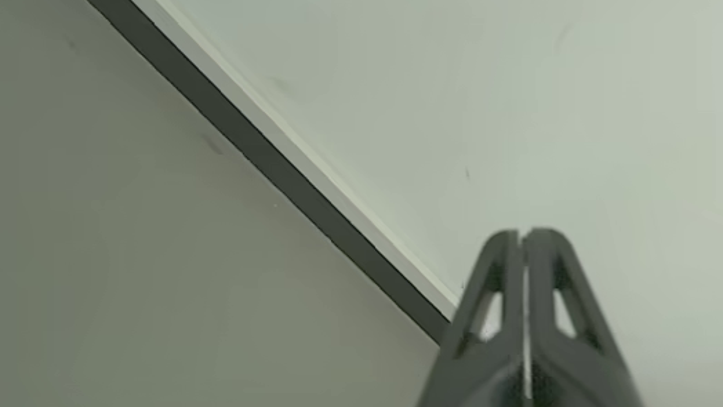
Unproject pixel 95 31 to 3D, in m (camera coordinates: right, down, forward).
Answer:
(-0.260, -0.173, 0.737)

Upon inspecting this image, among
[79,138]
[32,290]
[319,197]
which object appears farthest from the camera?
[319,197]

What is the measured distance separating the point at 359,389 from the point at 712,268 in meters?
0.419

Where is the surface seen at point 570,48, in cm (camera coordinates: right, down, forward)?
(19.8, -14.8, 61.5)

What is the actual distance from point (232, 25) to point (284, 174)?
0.174m

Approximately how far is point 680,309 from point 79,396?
613 mm

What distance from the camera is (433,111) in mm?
698

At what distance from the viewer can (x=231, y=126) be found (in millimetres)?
780

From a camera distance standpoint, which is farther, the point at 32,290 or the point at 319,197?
the point at 319,197

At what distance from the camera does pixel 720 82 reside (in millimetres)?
585

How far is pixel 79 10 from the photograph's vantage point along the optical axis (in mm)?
734

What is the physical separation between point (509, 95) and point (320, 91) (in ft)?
0.651

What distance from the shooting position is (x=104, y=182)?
26.12 inches

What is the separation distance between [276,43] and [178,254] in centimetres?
22.8

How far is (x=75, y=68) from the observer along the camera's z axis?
0.699m

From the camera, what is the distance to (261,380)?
0.681 m

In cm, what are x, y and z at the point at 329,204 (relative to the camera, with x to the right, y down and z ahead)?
(-3.3, 0.2, 80.4)

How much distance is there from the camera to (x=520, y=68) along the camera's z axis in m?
0.642

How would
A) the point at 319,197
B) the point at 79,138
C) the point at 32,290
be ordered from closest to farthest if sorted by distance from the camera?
the point at 32,290 → the point at 79,138 → the point at 319,197

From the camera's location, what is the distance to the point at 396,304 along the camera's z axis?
860mm

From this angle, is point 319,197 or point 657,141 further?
point 319,197

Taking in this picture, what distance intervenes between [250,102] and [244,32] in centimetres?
7.6
